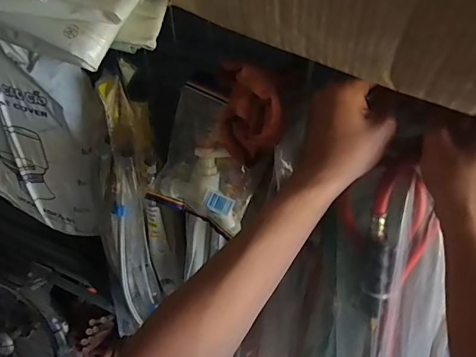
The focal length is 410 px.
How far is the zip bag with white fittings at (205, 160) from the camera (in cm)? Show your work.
Endpoints: (224, 94), (175, 205)
Physical span ≈ 15.3 cm
Span in pixels = √((224 - 175)² + (205 - 94)²) = 121 px
Distance from the camera = focal length × physical span / span in pixels = 410 × 15.3 / 121 = 51.8 cm
